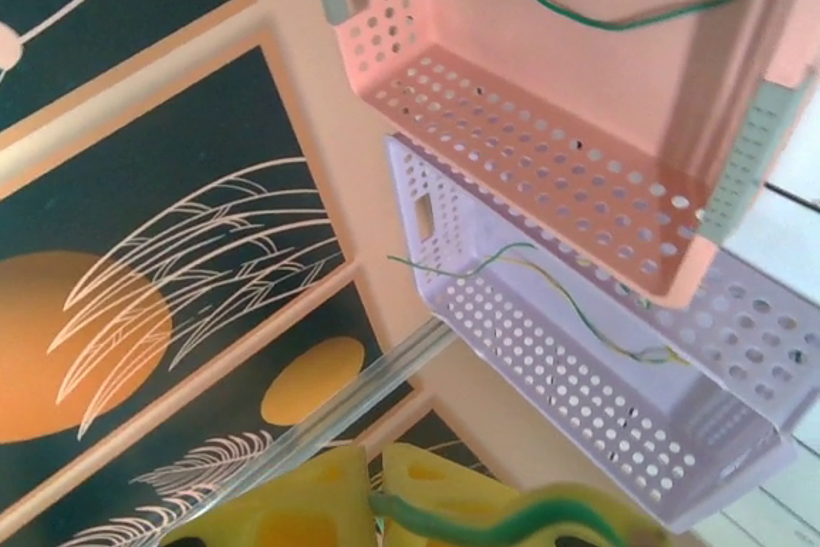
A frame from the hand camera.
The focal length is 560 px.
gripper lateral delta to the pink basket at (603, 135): right: 0.151 meters
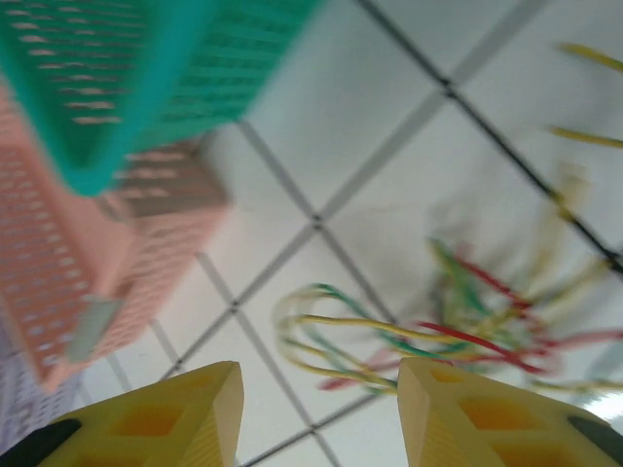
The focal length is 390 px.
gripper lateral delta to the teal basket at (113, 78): left: 0.116 meters
